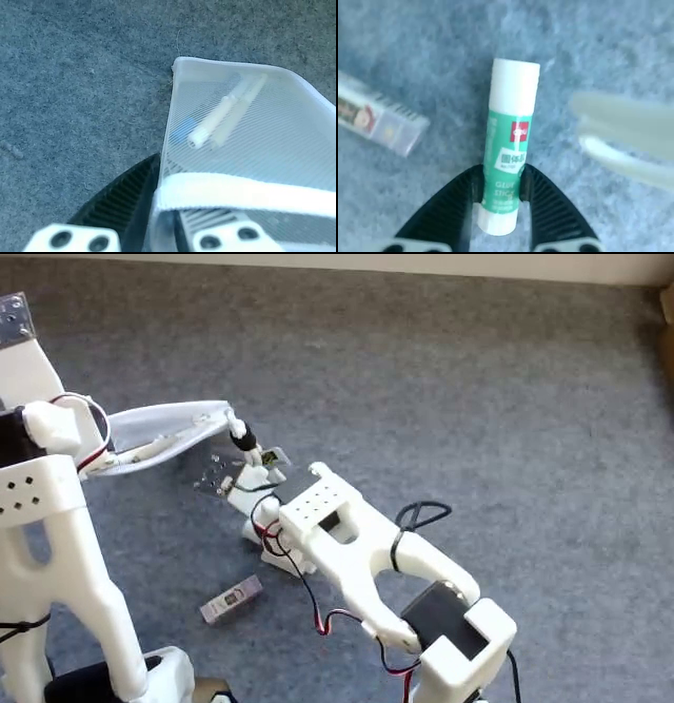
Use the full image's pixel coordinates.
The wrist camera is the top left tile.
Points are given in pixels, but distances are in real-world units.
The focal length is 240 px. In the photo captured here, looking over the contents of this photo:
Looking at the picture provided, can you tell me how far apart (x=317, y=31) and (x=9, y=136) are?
0.364m

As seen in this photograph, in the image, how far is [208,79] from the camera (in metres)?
0.260

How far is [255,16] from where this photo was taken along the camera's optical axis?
268 mm

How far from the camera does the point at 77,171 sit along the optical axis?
265mm

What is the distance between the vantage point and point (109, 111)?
0.874 feet

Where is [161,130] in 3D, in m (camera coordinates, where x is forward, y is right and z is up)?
(0.268, -0.008, -0.007)

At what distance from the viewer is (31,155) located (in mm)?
264

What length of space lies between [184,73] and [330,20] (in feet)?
0.583

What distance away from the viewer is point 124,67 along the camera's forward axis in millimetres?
267

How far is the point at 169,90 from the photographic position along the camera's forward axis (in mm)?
268

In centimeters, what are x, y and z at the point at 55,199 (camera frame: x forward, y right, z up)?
(26.5, -12.6, -8.3)

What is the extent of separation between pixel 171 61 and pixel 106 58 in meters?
0.073

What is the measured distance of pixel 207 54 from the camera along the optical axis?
268 millimetres

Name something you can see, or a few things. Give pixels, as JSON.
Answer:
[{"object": "pouch", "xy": [251, 136]}]

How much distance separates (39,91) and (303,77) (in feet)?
0.973
